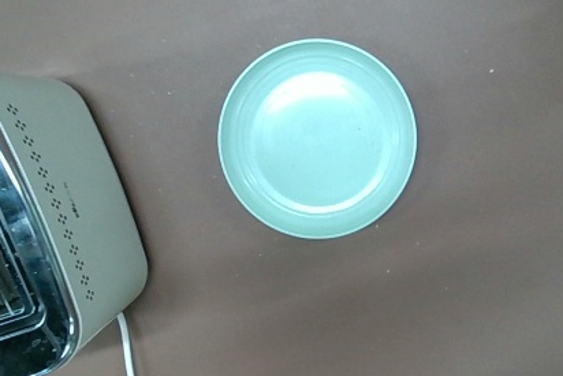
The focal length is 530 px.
- 4 inches: is the mint plate seen at (317, 138) wider than that?
- yep
